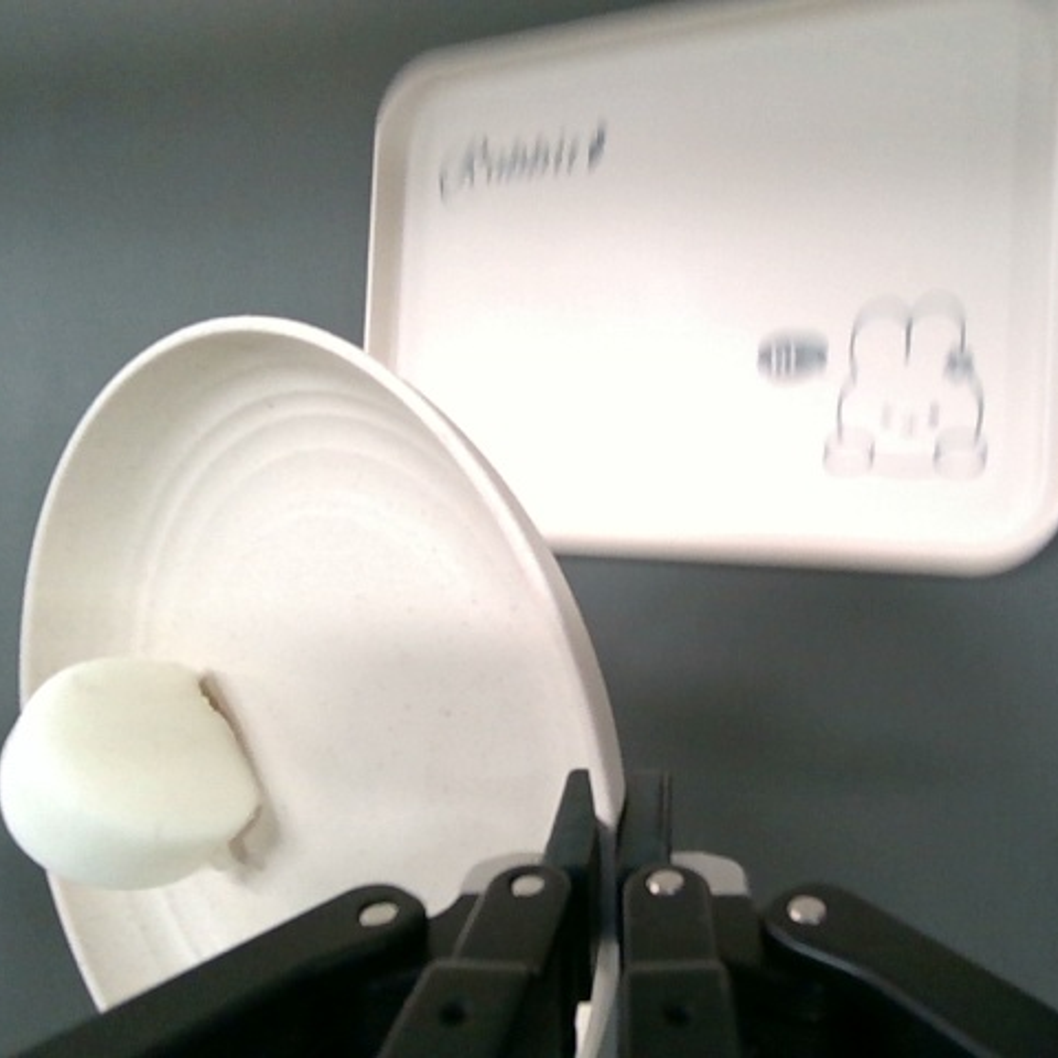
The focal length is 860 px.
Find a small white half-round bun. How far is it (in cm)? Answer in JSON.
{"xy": [128, 783], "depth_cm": 20.6}
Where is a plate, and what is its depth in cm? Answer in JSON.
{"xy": [270, 519], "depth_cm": 20.3}
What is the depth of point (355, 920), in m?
0.108
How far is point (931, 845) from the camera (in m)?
0.314
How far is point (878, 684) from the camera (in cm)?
32.2
